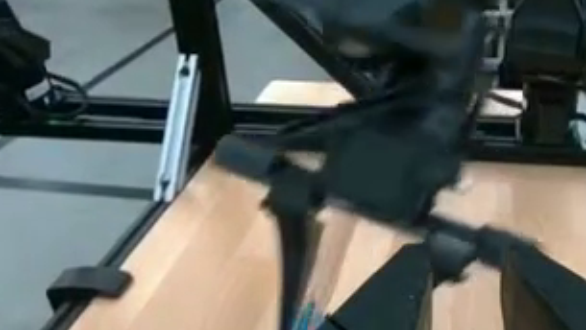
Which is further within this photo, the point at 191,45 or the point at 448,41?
the point at 191,45

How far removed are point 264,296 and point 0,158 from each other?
7.744ft

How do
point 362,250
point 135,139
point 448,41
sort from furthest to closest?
point 135,139 → point 362,250 → point 448,41

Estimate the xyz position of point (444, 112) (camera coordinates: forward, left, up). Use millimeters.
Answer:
(309, -78, 27)

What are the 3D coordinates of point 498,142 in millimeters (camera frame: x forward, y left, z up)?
(622, -215, 23)

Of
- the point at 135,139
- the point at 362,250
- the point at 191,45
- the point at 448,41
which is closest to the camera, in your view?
the point at 448,41

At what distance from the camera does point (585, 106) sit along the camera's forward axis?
611 mm

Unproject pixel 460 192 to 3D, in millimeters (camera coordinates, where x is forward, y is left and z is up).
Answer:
(579, -161, -27)

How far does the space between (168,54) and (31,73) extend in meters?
2.650

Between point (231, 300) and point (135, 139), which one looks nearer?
point (231, 300)

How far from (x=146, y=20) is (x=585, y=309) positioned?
3.852 meters

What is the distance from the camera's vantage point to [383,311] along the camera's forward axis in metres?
0.075

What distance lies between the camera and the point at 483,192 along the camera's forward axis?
1.884ft

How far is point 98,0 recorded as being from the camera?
414.6 centimetres

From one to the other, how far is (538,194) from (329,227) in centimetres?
20.2

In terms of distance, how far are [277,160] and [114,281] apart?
248 mm

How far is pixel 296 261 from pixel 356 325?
266 mm

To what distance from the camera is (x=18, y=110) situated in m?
0.762

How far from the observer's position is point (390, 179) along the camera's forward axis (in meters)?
0.291

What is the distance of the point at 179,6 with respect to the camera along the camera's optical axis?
633 mm

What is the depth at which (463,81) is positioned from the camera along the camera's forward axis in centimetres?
31.1

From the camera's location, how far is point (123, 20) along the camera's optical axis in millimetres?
3761

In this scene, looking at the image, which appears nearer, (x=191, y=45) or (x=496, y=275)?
(x=496, y=275)
